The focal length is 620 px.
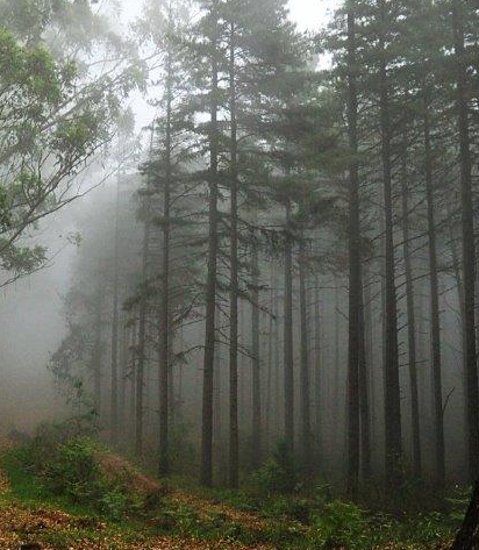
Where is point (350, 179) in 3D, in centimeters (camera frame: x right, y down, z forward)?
(312, -269, 1823)

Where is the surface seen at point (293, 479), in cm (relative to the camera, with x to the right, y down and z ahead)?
(160, 610, 1831)

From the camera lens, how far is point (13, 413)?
1534 inches

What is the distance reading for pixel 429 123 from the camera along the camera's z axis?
62.2ft

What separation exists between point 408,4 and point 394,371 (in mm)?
9964

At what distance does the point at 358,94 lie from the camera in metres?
19.1

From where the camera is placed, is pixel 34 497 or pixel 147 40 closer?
pixel 34 497

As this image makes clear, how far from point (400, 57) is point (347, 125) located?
2.60 meters

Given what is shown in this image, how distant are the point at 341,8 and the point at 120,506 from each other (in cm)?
1447

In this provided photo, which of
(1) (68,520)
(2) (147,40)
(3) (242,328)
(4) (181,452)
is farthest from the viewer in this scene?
(3) (242,328)

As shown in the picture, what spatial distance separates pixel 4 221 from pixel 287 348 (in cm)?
1147

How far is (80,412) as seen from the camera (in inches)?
1417

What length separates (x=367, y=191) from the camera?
22.8 m

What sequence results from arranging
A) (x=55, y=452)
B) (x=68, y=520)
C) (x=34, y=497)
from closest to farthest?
(x=68, y=520), (x=34, y=497), (x=55, y=452)

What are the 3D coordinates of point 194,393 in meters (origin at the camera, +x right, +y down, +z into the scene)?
(-3.14, 8.30, 42.71)

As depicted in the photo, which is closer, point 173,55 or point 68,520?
point 68,520

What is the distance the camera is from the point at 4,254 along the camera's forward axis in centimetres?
2096

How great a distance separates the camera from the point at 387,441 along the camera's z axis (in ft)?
53.9

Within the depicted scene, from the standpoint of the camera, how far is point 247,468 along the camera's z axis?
76.8ft

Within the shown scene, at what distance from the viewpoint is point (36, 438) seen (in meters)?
18.2

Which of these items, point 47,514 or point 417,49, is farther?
point 417,49

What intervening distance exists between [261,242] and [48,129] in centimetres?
793

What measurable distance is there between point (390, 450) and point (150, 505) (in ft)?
22.1
